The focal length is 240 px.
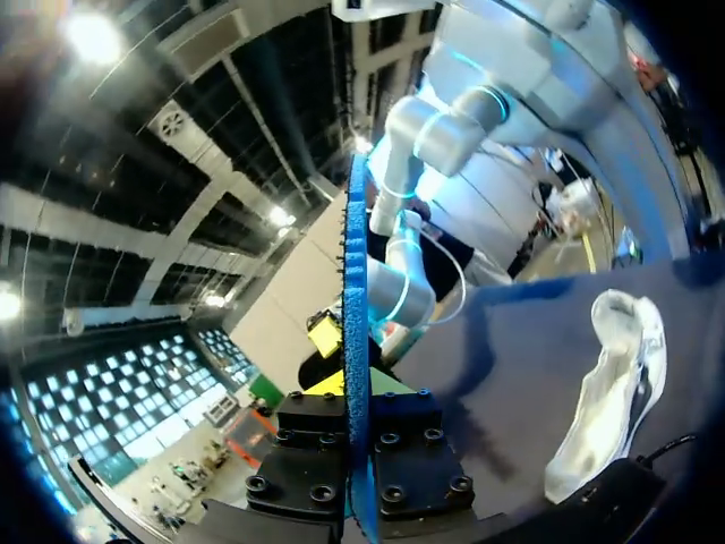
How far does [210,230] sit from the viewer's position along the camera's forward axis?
5373 mm

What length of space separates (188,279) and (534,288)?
305.15 inches

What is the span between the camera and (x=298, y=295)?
2461mm

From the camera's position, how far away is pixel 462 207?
2.221m

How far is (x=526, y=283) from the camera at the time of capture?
604 mm

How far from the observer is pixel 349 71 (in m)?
4.214

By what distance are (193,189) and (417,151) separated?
5513mm

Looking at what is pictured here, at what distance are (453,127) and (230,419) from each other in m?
3.996

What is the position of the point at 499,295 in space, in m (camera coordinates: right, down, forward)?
(0.473, 0.060, 0.721)

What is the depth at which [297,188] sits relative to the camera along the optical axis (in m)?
6.594

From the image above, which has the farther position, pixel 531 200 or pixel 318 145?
pixel 318 145

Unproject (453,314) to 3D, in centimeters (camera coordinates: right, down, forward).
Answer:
(38.4, 15.2, 92.9)

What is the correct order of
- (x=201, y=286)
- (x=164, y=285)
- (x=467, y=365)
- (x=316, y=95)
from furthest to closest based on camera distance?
(x=201, y=286), (x=164, y=285), (x=316, y=95), (x=467, y=365)

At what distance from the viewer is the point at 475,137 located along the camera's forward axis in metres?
0.381

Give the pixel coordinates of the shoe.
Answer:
(606, 397)

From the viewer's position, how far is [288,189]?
6.439m

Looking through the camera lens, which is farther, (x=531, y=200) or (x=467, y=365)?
(x=531, y=200)

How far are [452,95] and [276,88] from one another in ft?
16.294
